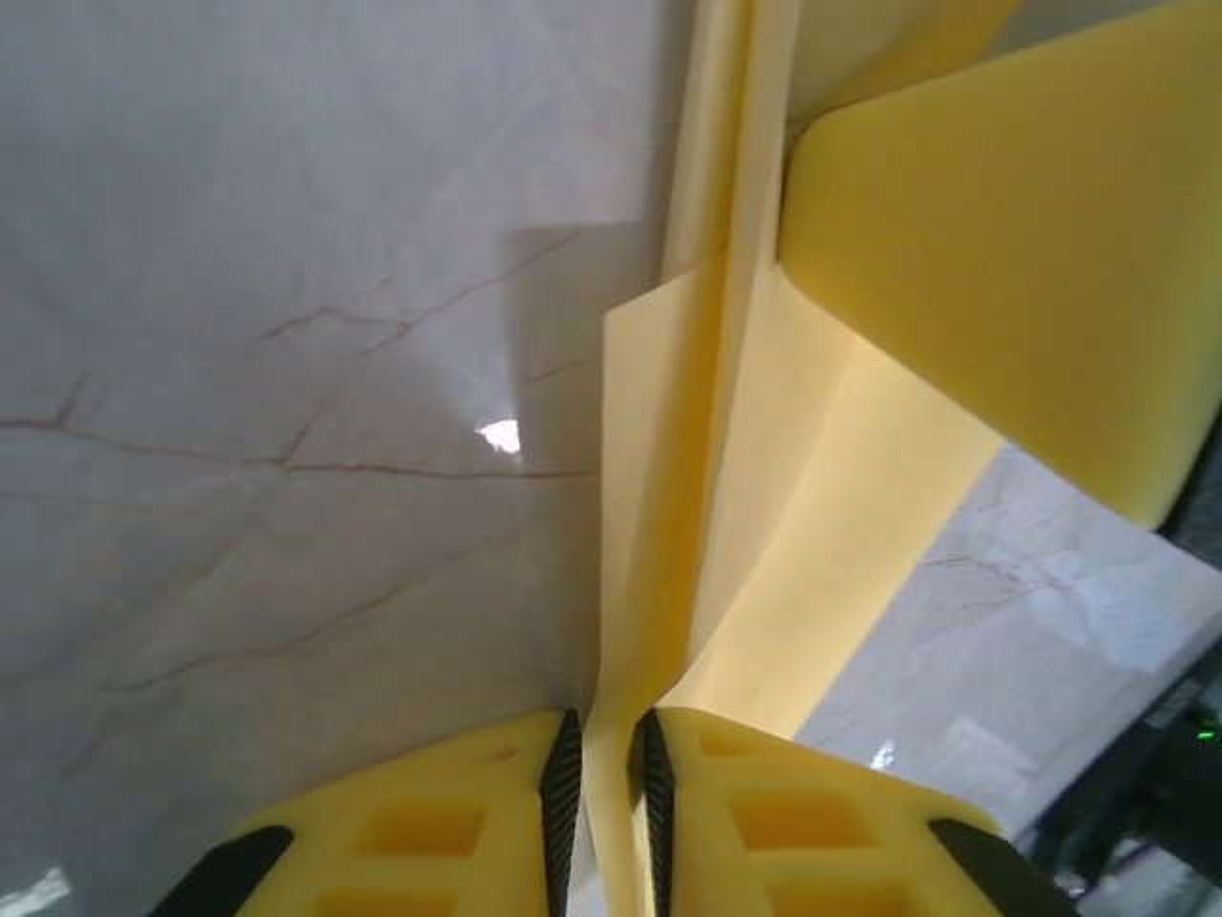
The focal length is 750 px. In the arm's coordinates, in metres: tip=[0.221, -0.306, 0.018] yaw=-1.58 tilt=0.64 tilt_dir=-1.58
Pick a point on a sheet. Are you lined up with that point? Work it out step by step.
Sheet: pixel (659, 459)
Spot straight below the gripper: (598, 736)
Error right in the picture ≈ 0.008 m
Error up in the picture ≈ 0.036 m
Picture right, in the arm's axes = (cos(yaw), sin(yaw)) = (cos(-1.58), sin(-1.58)) = (-0.009, -1.000)
Picture up, in the arm's axes = (-sin(yaw), cos(yaw)) = (1.000, -0.009)
Move = error right · picture right + error up · picture up = 0.008 · (-0.009, -1.000) + 0.036 · (1.000, -0.009) = (0.036, -0.008) m
Target = tip + move = (0.221, -0.306) + (0.036, -0.008) = (0.257, -0.314) m
Distance to move = √(0.036² + (-0.008)²) = 0.037 m
Lined up (within 0.02 m)? 0.037 ≥ 0.02, so no
